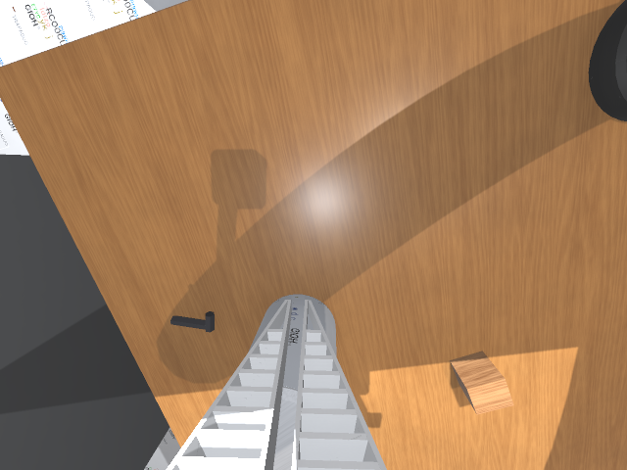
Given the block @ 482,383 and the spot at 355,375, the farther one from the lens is the spot at 355,375.
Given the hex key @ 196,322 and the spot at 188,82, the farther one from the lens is the hex key @ 196,322.
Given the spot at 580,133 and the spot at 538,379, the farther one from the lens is the spot at 538,379.
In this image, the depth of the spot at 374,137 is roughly 19.3 cm.
